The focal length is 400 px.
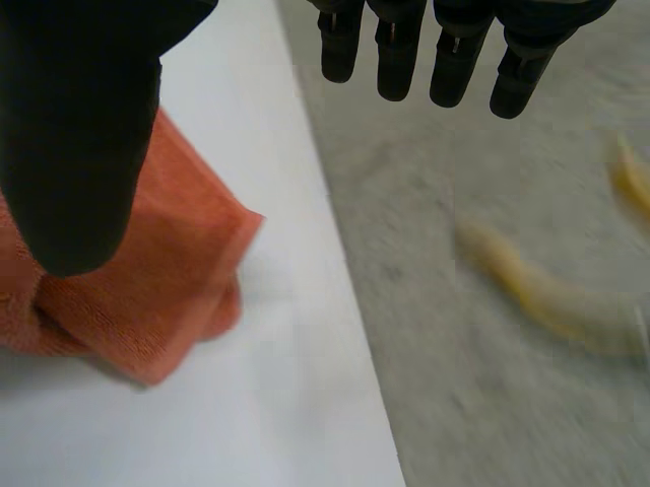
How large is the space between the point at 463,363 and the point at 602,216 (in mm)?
260

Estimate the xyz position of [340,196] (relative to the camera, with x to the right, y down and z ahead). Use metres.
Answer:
(0.032, -0.073, 0.667)

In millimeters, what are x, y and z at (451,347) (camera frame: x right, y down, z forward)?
(184, 152, 565)

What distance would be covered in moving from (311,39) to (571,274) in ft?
1.866

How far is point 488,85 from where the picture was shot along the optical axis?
568mm

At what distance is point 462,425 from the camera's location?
0.550 metres

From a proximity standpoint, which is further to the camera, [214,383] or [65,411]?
[214,383]

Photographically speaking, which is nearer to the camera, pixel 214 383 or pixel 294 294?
pixel 214 383

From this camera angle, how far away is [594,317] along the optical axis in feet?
1.603

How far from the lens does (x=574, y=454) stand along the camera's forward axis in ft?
1.600

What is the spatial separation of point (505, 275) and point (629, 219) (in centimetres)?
15.6

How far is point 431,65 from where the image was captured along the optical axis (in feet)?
2.001

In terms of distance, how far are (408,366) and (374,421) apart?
94mm

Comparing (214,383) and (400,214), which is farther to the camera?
(400,214)

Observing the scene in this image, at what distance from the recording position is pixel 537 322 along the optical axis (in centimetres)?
51.7

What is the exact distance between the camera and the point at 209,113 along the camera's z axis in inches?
17.46

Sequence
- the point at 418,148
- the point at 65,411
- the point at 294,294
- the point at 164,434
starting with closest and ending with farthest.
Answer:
the point at 65,411, the point at 164,434, the point at 294,294, the point at 418,148

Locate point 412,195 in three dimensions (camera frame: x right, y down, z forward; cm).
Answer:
(13.9, -6.8, 60.9)

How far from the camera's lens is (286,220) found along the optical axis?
0.518 metres

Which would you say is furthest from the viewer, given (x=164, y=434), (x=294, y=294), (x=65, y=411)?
(x=294, y=294)

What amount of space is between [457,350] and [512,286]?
11.6 cm

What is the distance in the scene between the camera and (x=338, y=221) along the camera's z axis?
0.665 meters

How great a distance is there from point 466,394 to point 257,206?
1.257 ft
